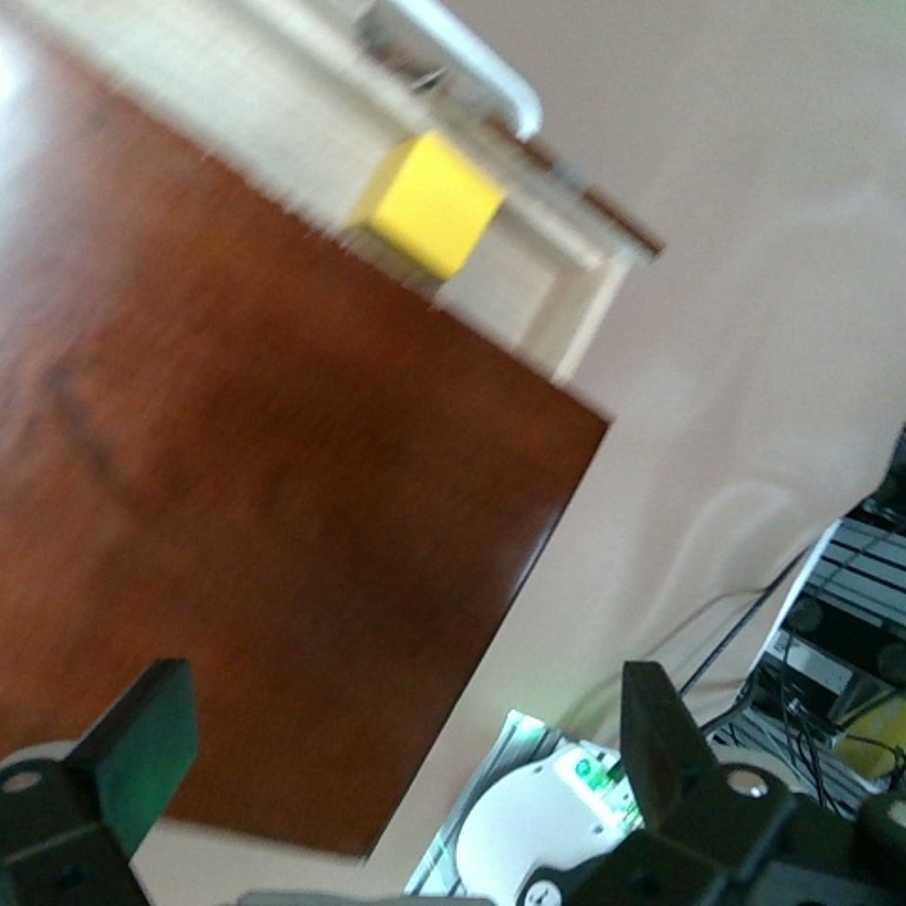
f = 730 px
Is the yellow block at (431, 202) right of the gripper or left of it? Right.
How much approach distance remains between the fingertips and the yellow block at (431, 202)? Approximately 24.1 centimeters.
